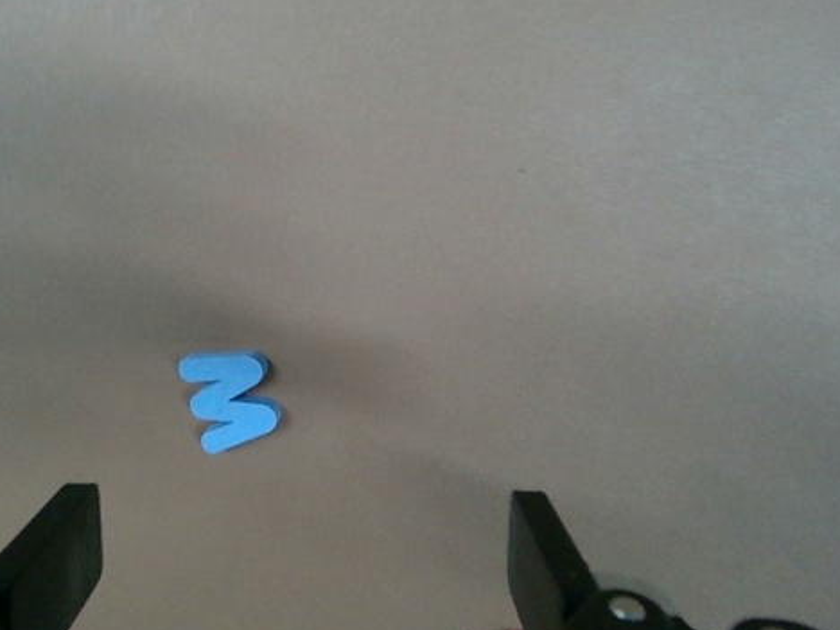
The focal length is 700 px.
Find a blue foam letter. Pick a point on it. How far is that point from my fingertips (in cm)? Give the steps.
Where the fingertips would meet: pixel (306, 523), depth ≈ 16.4 cm
Blue foam letter: pixel (243, 419), depth ≈ 26.2 cm
Forward = object depth - fingertip depth = 26.2 - 16.4 = 9.8 cm
Right of the fingertips ≈ -3.0 cm
Down from the fingertips ≈ -0.3 cm
Straight-line distance = √(forward² + right² + down²) = √(9.8² + (-3.0)² + (-0.3)²) = 10.3 cm
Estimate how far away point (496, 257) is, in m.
0.250
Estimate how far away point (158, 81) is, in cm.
24.9
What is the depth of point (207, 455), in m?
0.274
